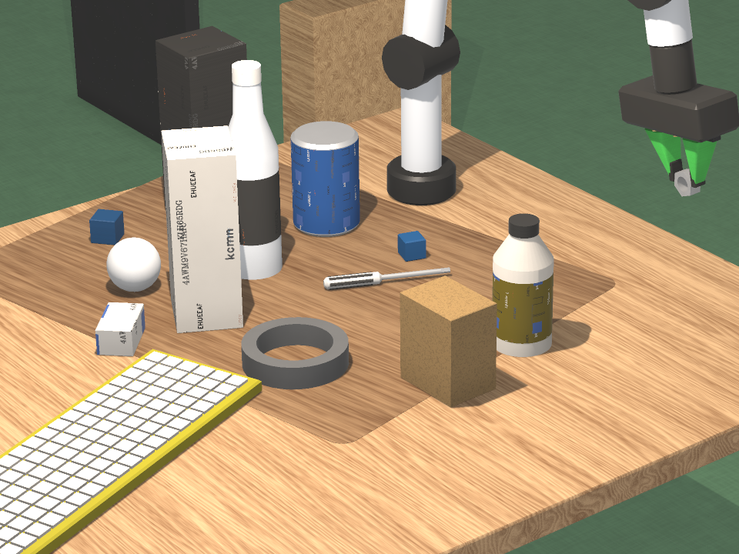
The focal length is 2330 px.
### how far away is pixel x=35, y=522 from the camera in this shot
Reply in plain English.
That's 6.6 ft.

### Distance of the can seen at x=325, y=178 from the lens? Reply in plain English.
The camera is 8.3 ft from the can seen at x=325, y=178.

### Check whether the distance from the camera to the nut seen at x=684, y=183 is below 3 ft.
No

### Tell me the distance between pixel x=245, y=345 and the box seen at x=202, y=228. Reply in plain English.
About 0.4 ft.

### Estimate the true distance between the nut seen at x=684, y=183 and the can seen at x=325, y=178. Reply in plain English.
About 1.3 ft, straight-line.

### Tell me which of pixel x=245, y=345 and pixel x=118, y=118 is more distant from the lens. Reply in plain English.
Pixel x=118, y=118 sits farther back.

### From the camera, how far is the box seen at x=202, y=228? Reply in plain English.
Looks like 7.6 ft.

